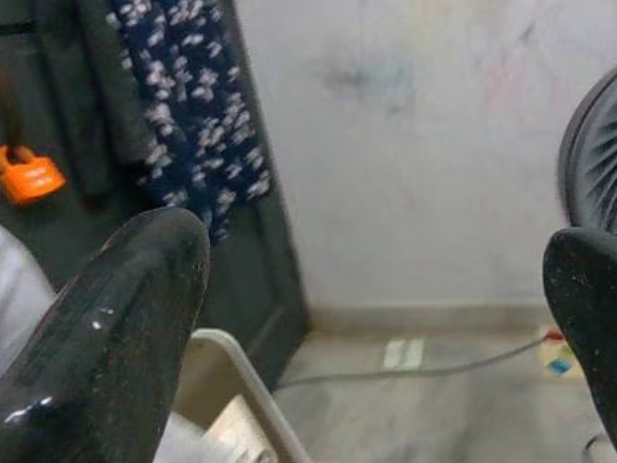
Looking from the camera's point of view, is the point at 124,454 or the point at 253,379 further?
the point at 253,379

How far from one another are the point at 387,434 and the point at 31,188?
795 mm

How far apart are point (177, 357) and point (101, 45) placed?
804mm

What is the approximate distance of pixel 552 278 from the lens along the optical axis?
0.10 metres

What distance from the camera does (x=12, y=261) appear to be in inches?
14.03

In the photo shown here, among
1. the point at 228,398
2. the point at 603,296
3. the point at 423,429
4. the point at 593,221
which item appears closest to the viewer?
the point at 603,296

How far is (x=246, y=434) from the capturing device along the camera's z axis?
0.31m

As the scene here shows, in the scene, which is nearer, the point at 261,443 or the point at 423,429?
the point at 261,443

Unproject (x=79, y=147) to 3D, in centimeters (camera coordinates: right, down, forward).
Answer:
(-33.0, -12.2, 79.8)

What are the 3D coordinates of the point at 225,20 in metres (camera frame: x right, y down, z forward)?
(-0.179, -0.454, 1.160)

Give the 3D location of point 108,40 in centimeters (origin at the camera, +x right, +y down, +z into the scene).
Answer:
(-28.8, -27.6, 78.8)

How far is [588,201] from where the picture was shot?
18.20 inches

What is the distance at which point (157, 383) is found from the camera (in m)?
0.08

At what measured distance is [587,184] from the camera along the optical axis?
45.8 cm

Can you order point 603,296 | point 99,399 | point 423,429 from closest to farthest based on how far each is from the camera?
point 99,399 → point 603,296 → point 423,429

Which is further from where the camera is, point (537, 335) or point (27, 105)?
point (537, 335)

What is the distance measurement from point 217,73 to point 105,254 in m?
1.02

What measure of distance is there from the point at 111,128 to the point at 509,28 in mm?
794

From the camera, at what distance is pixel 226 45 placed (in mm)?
1055

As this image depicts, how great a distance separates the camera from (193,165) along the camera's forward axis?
88.7 cm

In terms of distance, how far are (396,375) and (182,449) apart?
3.517ft

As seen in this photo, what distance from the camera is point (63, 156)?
790mm

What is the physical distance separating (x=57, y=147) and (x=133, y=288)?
795 mm
